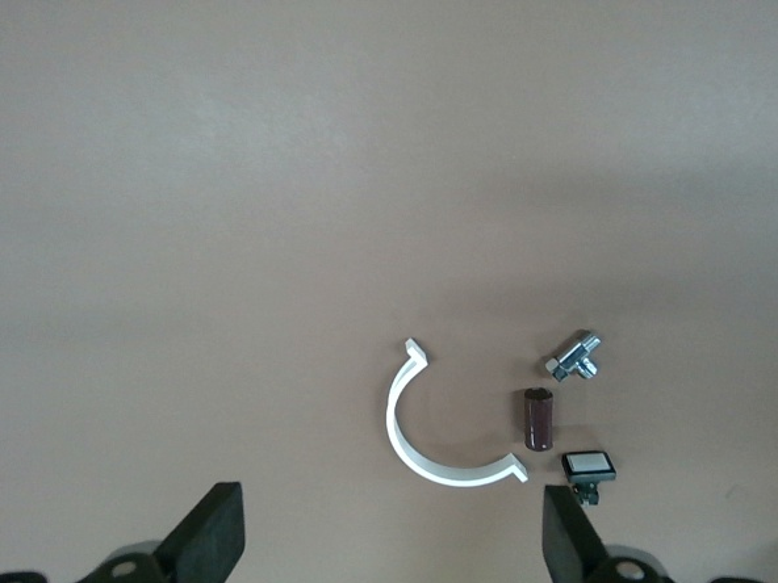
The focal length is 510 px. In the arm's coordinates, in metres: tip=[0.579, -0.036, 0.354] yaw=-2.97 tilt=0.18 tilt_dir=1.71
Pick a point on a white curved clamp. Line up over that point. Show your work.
White curved clamp: at (465, 478)
Spot straight below the gripper: (415, 288)
Offset right in the picture ≈ 0.051 m
Offset up in the picture ≈ -0.212 m
Picture right, in the arm's axes = (cos(yaw), sin(yaw)) = (cos(-2.97), sin(-2.97)) = (-0.985, -0.171)
Picture up, in the arm's axes = (-sin(yaw), cos(yaw)) = (0.171, -0.985)
Move = offset right × picture right + offset up × picture up = 0.051 × (-0.985, -0.171) + (-0.212) × (0.171, -0.985) = (-0.086, 0.200) m
Target = tip + move = (0.579, -0.036) + (-0.086, 0.200) = (0.493, 0.164) m
Distance to move = √((-0.086)² + 0.200²) = 0.218 m
Lined up already (within 0.02 m)? 0.218 ≥ 0.02, so no
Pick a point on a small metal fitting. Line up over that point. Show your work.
Small metal fitting: at (573, 360)
Spot straight below the gripper: (415, 288)
Offset right in the picture ≈ 0.158 m
Offset up in the picture ≈ -0.074 m
Picture right, in the arm's axes = (cos(yaw), sin(yaw)) = (cos(-2.97), sin(-2.97)) = (-0.985, -0.171)
Picture up, in the arm's axes = (-sin(yaw), cos(yaw)) = (0.171, -0.985)
Move = offset right × picture right + offset up × picture up = 0.158 × (-0.985, -0.171) + (-0.074) × (0.171, -0.985) = (-0.168, 0.046) m
Target = tip + move = (0.579, -0.036) + (-0.168, 0.046) = (0.411, 0.010) m
Distance to move = √((-0.168)² + 0.046²) = 0.174 m
Lined up already (within 0.02 m)? 0.174 ≥ 0.02, so no
